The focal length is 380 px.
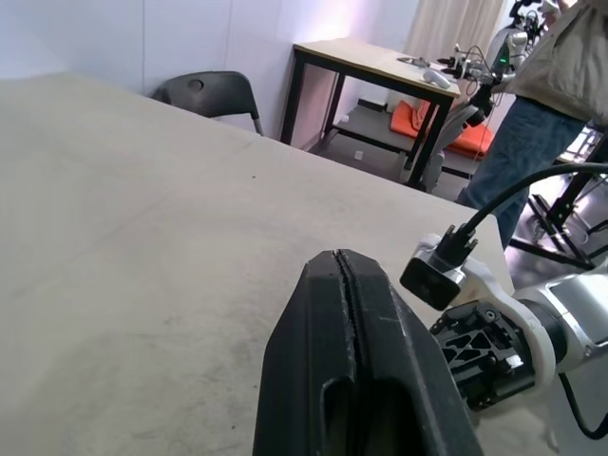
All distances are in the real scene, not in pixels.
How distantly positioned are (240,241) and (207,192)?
102mm

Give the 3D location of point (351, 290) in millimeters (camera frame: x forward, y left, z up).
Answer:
(74, -9, -12)

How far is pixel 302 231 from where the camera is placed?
1.357ft

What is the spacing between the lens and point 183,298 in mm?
293

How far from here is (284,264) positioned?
1.168 feet

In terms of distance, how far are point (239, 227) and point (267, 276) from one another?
0.264 feet

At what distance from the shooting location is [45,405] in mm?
205

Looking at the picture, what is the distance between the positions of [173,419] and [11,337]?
11.9cm

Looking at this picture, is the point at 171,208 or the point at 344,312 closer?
the point at 344,312

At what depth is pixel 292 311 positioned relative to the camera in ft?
0.246

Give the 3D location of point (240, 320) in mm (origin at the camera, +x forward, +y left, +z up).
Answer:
(288, 50, -69)

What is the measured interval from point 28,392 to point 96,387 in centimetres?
3.5

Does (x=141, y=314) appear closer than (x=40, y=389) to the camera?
No

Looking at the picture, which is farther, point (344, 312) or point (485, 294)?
point (485, 294)

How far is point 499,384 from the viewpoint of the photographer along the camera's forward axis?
0.211 metres

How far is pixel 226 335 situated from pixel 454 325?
15.8cm

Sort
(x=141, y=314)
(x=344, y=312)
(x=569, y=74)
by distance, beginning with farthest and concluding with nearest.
(x=569, y=74) > (x=141, y=314) > (x=344, y=312)

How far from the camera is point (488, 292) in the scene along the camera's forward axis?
240 millimetres

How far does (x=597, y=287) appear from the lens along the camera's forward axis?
0.253 metres

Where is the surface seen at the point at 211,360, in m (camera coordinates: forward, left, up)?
(0.253, 0.064, -0.088)

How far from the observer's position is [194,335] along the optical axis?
0.877 feet

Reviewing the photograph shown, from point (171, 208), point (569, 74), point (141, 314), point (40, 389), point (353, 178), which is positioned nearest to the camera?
point (40, 389)
